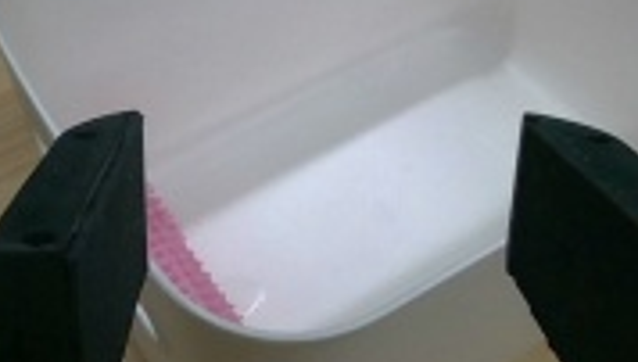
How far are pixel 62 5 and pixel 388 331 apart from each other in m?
0.172

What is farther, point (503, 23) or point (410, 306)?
point (503, 23)

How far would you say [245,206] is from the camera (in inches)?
14.10

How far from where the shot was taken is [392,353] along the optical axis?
19.0 cm

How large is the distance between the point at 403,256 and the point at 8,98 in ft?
0.704

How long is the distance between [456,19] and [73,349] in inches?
14.73

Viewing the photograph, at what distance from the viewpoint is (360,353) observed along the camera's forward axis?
0.176 metres

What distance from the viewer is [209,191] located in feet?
1.178

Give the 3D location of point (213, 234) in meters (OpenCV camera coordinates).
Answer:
(-0.048, 0.024, 0.347)

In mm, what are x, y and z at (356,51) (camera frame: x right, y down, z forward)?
(19, -66, 399)

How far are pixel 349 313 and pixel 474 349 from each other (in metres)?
0.091

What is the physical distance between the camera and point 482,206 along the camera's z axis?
1.205 ft

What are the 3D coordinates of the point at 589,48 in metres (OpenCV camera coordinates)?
(0.127, -0.063, 0.376)

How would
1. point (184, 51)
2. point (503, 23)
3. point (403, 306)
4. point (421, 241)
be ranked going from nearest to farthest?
point (403, 306)
point (184, 51)
point (421, 241)
point (503, 23)

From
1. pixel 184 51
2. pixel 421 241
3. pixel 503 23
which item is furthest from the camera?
pixel 503 23

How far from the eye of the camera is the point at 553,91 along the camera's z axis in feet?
1.319

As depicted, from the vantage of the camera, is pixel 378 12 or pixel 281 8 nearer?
pixel 281 8

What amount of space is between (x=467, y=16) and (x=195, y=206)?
7.00 inches

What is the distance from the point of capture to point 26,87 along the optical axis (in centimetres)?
19.7

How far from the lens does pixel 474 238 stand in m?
0.357

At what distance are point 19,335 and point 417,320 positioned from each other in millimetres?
126

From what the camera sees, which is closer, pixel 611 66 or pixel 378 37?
pixel 611 66

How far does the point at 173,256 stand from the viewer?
293mm
